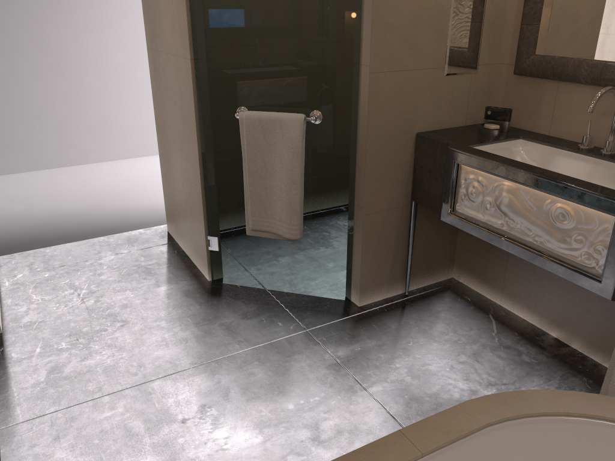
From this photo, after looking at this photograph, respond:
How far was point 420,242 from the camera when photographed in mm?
2734

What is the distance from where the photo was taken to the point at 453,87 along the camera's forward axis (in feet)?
8.15

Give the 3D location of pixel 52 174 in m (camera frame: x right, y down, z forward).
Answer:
(-2.27, -0.50, 4.74)

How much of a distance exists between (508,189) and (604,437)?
3.36 ft

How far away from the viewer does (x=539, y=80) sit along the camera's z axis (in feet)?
7.90

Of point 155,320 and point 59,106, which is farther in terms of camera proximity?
point 59,106

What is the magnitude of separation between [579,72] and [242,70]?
3925mm

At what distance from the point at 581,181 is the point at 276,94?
13.5ft

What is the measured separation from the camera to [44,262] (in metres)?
3.14

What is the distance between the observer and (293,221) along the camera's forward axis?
2491 millimetres

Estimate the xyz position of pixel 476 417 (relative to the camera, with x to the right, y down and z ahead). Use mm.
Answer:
(388, 429, 1221)

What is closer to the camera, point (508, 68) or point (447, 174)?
point (447, 174)

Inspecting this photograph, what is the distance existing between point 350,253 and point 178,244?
1.95m

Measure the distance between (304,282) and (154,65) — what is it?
2753 mm

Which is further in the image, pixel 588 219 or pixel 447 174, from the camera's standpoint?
pixel 447 174

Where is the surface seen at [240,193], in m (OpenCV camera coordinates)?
(-0.72, -0.40, 5.74)

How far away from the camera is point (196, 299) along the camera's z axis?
2.74 meters

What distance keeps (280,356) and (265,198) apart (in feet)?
2.45

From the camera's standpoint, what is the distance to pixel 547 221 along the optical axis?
6.26 ft

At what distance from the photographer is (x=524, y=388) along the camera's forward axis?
6.94 ft

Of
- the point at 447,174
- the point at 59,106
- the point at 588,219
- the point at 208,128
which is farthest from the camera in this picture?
the point at 208,128

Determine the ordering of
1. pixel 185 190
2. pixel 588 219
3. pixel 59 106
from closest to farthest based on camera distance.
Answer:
pixel 588 219 → pixel 185 190 → pixel 59 106

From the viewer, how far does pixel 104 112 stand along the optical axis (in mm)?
4951
